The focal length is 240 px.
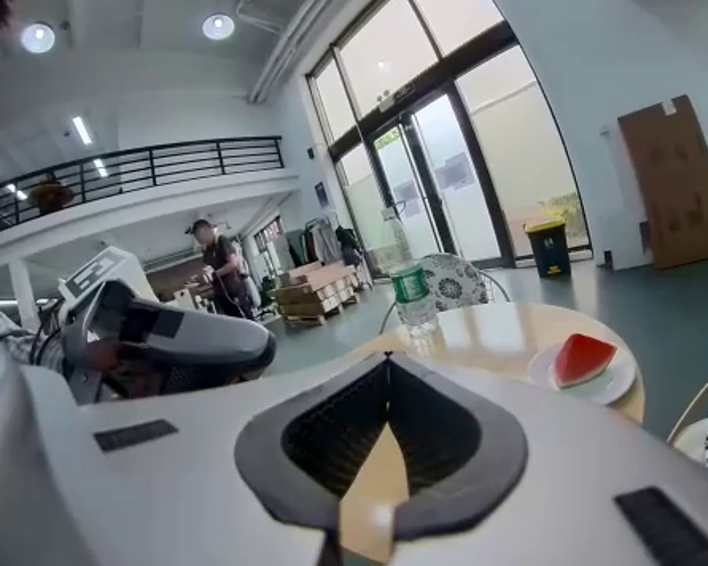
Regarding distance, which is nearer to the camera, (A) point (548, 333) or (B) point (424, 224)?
(A) point (548, 333)

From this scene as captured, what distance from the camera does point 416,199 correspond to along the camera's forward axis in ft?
10.32

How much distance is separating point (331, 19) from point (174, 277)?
676.5cm

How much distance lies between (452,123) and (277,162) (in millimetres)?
3775

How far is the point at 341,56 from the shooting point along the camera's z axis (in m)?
2.99

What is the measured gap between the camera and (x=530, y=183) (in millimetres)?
1974

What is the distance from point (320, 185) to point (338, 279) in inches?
70.63

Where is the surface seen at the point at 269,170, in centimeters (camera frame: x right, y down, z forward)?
(-169.0, -210.9, 428.1)

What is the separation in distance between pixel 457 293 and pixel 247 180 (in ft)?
14.34

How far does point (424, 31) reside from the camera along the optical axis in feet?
6.22

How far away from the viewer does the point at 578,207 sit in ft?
5.56

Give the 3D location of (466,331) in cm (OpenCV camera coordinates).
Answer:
(24.2, 11.2, 49.3)

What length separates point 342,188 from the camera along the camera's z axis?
413.8 centimetres

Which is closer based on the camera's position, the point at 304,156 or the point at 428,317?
the point at 428,317

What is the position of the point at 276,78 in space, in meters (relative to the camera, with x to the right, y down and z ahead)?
(-1.720, -3.974, 3.723)

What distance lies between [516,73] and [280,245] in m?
4.90

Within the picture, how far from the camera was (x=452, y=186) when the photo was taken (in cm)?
267.4

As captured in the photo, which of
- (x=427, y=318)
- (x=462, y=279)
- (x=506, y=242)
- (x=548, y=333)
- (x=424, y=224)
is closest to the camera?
(x=548, y=333)

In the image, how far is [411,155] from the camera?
287.6 cm

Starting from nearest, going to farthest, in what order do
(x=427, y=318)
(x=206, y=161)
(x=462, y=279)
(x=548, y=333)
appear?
(x=548, y=333) < (x=427, y=318) < (x=462, y=279) < (x=206, y=161)

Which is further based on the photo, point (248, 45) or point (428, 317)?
point (248, 45)

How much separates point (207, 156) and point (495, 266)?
512.9 centimetres

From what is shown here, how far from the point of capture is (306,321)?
3746mm
